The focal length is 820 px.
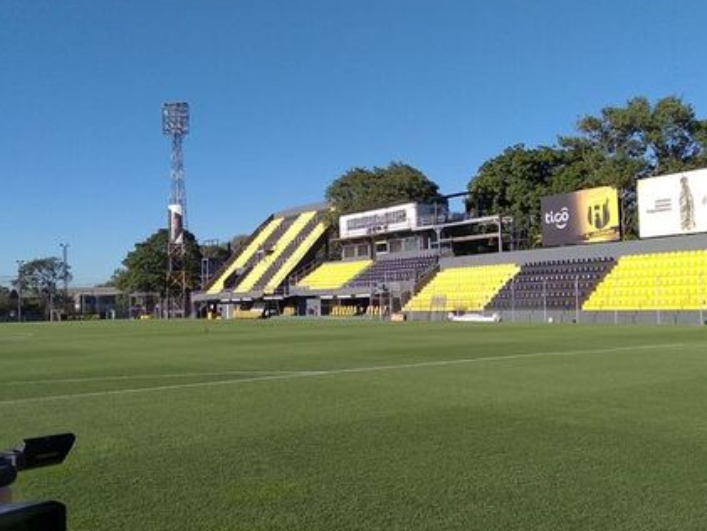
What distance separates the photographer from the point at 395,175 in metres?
79.3

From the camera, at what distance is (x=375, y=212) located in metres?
68.6

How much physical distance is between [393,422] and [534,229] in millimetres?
58714

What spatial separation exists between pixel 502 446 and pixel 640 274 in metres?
37.0

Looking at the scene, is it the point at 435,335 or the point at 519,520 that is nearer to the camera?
the point at 519,520

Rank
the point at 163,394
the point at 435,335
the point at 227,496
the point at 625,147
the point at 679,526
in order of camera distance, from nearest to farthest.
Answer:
the point at 679,526, the point at 227,496, the point at 163,394, the point at 435,335, the point at 625,147

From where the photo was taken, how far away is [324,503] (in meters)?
5.52

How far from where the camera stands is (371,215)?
69087 mm

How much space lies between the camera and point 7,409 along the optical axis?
445 inches

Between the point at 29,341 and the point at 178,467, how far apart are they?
91.1ft

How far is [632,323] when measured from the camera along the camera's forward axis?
37.8 m

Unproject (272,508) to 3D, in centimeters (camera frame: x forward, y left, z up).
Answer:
(544, 53, -161)

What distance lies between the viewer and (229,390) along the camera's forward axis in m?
12.8

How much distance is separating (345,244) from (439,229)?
15249 millimetres

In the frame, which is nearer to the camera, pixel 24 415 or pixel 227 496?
pixel 227 496

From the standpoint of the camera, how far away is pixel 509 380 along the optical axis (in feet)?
43.6

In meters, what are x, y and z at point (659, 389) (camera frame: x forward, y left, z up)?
(11.61, -4.37, -1.76)

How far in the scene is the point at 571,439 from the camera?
7.71 meters

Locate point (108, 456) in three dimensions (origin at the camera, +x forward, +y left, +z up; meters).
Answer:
(7.43, 2.21, -1.72)

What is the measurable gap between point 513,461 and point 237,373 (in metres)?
9.78

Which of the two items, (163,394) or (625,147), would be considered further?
(625,147)

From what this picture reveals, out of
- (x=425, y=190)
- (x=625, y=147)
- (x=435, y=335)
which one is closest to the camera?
(x=435, y=335)

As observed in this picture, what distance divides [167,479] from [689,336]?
72.9ft
